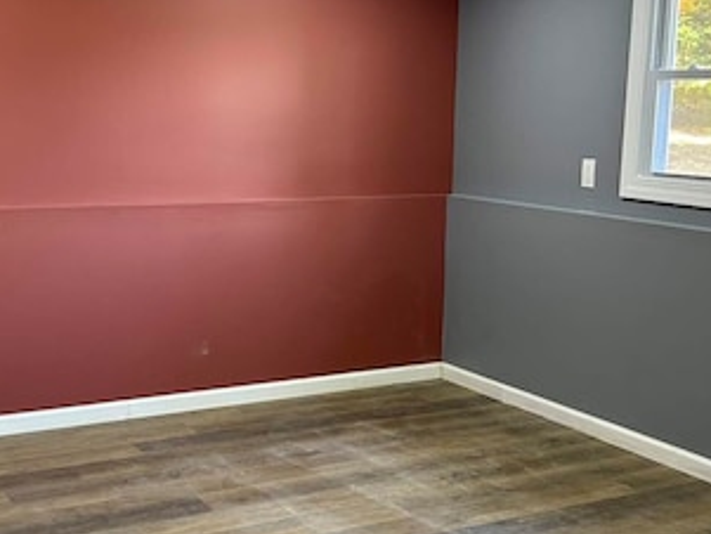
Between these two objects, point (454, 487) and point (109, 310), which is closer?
point (454, 487)

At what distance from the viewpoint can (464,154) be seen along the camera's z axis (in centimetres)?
563

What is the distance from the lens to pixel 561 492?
407cm

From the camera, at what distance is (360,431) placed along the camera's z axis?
4815 mm

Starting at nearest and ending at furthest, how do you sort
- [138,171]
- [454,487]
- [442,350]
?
1. [454,487]
2. [138,171]
3. [442,350]

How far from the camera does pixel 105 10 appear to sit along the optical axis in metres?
4.71

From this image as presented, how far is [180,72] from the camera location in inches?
193

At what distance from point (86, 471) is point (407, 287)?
2.06 metres

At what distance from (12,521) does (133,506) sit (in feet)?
1.34

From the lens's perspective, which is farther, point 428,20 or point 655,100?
point 428,20

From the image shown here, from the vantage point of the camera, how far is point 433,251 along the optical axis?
18.7 feet

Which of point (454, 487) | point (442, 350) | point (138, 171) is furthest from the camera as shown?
point (442, 350)

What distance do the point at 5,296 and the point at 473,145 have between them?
2384 mm

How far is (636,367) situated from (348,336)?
1.54m

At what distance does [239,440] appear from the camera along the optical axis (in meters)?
4.65

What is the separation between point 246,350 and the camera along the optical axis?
5.24m

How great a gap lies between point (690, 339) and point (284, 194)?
2019 millimetres

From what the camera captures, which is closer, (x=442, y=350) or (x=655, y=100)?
(x=655, y=100)

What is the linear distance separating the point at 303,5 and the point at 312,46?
186 mm

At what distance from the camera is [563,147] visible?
4.99 meters

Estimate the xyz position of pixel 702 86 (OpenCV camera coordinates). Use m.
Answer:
(1.37, -0.71, 4.36)

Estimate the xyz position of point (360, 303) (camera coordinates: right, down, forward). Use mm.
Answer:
(25, 188, 5523)

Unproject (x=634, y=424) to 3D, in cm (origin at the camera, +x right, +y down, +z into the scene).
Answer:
(118, 67, 459)
